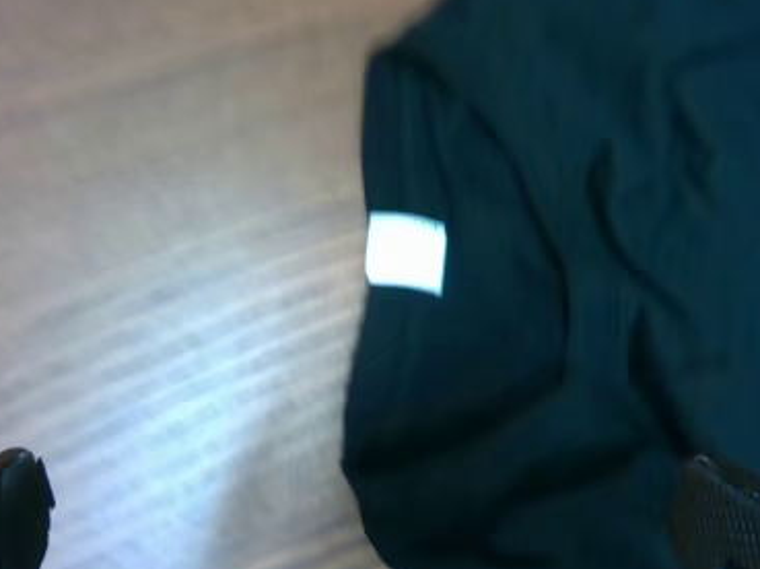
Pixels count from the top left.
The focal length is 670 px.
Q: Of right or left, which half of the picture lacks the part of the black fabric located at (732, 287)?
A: Left.
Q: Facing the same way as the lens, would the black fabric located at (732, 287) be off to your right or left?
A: Right.
